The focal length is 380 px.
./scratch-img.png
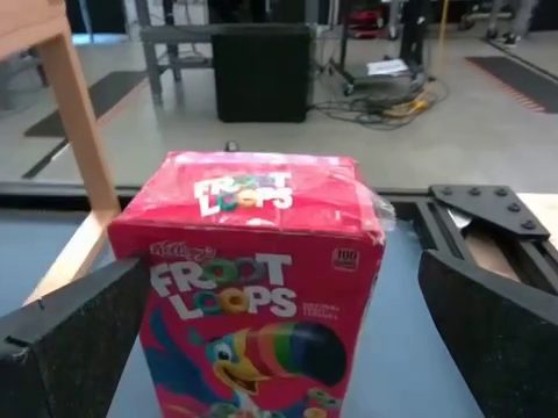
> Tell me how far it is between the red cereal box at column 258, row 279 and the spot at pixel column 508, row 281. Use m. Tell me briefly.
The distance is about 0.059 metres.
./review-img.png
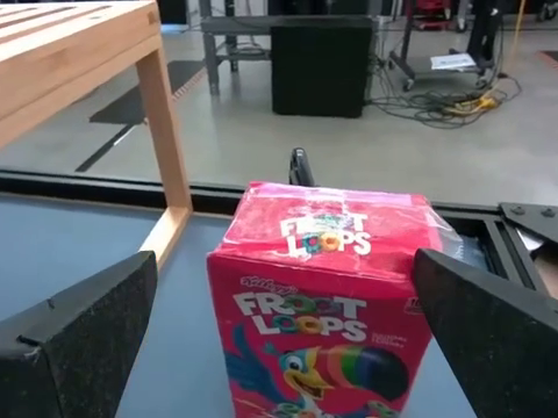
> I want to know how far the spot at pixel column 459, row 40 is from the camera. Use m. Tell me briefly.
Its depth is about 3.427 metres.
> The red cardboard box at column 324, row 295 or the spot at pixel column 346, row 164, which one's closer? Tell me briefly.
That's the red cardboard box at column 324, row 295.
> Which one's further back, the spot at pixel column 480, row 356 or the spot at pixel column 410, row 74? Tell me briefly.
I think the spot at pixel column 410, row 74.
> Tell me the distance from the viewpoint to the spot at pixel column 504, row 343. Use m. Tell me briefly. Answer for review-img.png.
Roughly 0.076 metres.
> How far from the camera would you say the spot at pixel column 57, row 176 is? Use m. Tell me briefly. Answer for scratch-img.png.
Around 1.925 metres.
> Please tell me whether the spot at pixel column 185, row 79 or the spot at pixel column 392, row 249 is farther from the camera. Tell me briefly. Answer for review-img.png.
The spot at pixel column 185, row 79.
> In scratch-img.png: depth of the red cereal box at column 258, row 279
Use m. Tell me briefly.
It's about 0.104 metres away.
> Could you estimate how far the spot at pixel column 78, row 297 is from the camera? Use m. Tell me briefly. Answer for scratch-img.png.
Estimated at 0.074 metres.
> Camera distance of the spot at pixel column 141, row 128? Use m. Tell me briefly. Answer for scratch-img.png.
2.497 metres, roughly.
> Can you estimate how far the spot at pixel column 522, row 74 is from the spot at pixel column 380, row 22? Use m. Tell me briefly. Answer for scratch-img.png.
They're about 1.274 metres apart.
